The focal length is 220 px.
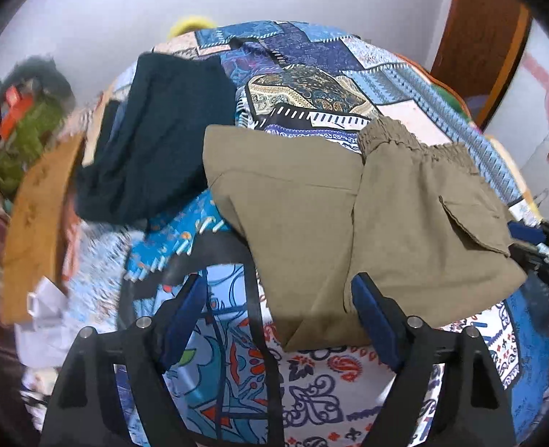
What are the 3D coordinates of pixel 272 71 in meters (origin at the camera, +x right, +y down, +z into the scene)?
(-0.005, -0.270, 0.329)

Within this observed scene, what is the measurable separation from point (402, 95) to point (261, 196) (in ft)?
1.34

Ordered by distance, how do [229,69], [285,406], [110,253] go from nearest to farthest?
[285,406] → [110,253] → [229,69]

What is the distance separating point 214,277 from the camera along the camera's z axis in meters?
0.13

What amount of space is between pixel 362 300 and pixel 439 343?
0.04 metres

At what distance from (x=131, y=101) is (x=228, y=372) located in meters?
0.38

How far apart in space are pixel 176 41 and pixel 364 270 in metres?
0.73

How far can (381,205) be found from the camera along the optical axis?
130 millimetres

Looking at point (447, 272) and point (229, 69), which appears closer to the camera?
point (447, 272)

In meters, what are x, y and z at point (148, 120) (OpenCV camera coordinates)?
(-0.193, -0.155, 0.273)

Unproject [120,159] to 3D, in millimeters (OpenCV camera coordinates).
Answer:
(-210, -85, 240)

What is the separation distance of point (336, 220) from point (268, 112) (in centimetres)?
19.4

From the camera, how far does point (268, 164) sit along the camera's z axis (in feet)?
0.51

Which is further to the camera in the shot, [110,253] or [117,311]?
[110,253]

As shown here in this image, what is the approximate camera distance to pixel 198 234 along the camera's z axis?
15.3 centimetres

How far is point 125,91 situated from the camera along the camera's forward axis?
1.273 ft

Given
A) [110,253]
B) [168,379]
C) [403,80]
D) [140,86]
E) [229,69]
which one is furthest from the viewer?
[229,69]

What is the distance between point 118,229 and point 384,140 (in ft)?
1.12

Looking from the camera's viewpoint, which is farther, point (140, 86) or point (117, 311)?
point (140, 86)

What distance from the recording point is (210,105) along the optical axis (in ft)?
0.98

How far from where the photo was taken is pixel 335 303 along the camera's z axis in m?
0.10

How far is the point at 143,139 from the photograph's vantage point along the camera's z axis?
0.26 metres

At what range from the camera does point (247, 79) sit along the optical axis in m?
0.33
